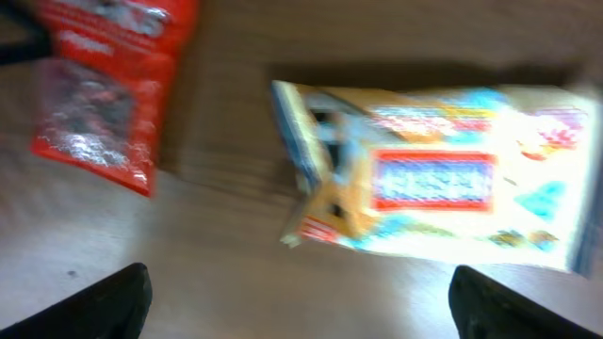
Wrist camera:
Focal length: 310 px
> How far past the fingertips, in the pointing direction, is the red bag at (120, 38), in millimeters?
The fingertips would draw level with the red bag at (120, 38) after a forward move of 159 mm.
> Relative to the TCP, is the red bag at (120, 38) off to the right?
no
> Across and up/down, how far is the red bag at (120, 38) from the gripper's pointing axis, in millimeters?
To line the gripper up with the red bag at (120, 38) in its own frame, it should move 127 mm to the left and 66 mm up.
